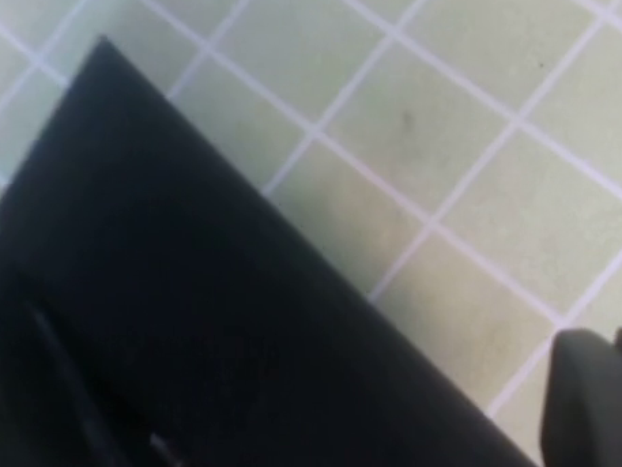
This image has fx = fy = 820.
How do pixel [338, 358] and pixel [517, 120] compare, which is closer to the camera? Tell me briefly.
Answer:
The closer one is pixel [338, 358].
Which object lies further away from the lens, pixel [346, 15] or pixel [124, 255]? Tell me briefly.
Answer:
Pixel [346, 15] is further away.
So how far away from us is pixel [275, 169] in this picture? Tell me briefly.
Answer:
0.287 m or so.
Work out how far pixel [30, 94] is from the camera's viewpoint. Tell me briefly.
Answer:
Somewhere near 0.312 m.
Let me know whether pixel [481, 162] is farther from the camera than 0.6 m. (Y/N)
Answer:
N
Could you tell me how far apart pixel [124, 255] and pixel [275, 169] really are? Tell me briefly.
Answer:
Around 0.071 m, point to point.
